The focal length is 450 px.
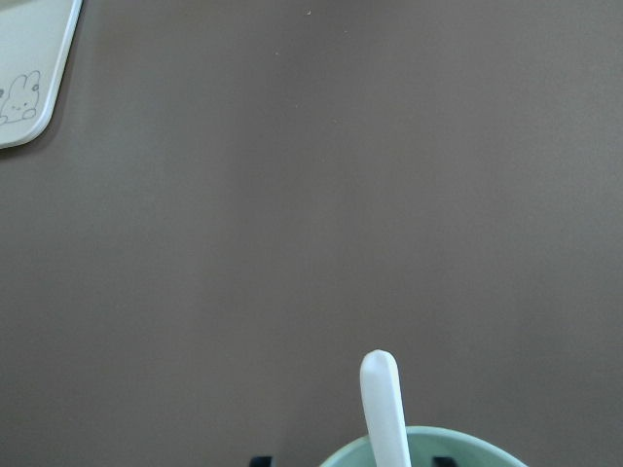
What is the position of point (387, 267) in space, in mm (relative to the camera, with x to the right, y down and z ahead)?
(47, 22, 281)

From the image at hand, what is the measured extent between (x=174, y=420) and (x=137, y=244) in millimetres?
137

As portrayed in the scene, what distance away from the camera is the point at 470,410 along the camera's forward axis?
0.239 meters

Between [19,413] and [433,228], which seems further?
[19,413]

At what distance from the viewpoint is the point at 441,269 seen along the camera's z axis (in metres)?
0.270

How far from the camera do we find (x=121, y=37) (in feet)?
1.492

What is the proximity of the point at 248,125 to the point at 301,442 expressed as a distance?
0.234 meters

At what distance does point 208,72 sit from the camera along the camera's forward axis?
394 mm

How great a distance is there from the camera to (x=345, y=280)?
28.7 cm

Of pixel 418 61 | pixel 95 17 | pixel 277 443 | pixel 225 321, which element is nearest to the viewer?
pixel 277 443

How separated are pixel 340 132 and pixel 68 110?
0.287 m

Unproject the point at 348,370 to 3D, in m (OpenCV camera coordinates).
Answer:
(0.021, 0.082, 0.267)

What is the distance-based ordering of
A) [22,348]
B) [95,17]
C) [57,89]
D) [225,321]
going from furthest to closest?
[95,17] → [57,89] → [22,348] → [225,321]

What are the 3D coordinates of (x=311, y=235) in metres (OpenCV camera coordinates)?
(-0.001, 0.003, 0.306)

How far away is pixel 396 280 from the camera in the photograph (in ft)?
0.907

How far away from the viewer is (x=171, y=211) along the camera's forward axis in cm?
35.3

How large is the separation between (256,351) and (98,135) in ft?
0.858

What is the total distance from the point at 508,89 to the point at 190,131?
0.805 ft

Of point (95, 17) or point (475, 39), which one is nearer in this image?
point (475, 39)

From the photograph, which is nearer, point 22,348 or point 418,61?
point 418,61

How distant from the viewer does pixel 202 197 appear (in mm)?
348

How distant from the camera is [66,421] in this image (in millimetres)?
318

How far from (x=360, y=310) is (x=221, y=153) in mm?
171
